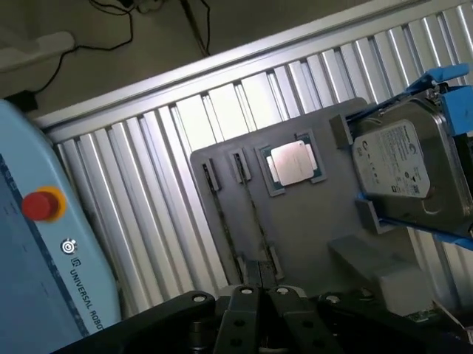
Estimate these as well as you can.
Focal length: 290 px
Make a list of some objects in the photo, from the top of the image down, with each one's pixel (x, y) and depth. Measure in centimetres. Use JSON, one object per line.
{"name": "black power adapter", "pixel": [25, 100], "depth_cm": 122.6}
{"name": "silver computer processor", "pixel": [406, 159], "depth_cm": 22.0}

